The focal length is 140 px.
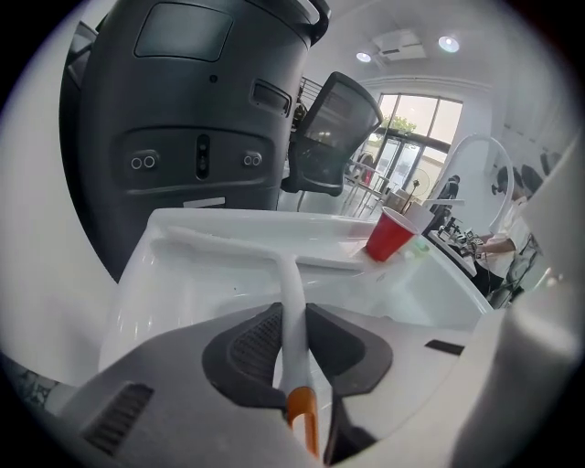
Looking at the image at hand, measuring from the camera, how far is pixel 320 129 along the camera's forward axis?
0.559 m

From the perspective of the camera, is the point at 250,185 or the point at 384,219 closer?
the point at 384,219

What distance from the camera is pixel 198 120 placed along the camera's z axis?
0.587ft

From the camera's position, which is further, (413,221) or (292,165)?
(292,165)

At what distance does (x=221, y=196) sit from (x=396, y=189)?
5.090 metres

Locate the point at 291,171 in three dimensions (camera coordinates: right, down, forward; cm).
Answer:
(-0.4, -31.8, 65.5)

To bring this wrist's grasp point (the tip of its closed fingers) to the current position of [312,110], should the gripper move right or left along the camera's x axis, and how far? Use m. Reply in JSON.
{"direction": "right", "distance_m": 0.079}

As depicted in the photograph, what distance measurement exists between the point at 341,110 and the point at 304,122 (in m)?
0.185

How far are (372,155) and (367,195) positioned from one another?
3447 mm

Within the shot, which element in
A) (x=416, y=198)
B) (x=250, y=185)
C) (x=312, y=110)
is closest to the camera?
(x=250, y=185)

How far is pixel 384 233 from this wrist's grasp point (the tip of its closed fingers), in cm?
16.6

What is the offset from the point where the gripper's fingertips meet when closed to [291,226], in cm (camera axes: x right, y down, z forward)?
(-0.9, -6.5, 7.4)

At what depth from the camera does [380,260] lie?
0.214m

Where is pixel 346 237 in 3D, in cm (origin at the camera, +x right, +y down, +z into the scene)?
(9.7, 0.4, 23.3)

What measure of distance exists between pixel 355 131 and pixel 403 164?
4882 mm

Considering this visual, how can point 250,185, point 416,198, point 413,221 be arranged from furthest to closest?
point 416,198 → point 250,185 → point 413,221

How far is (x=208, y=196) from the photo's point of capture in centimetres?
27.7

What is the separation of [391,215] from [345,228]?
3.52 inches

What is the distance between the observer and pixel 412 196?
10.740 feet

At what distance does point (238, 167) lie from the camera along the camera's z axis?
11.43 inches

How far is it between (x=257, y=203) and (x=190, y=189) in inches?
7.44

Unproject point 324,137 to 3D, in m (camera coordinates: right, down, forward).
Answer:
(0.168, -0.497, 0.609)

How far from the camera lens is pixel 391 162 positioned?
12.856 ft

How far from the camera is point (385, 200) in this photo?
3675 millimetres

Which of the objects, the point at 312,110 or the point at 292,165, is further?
the point at 292,165

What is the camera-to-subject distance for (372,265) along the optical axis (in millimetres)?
201
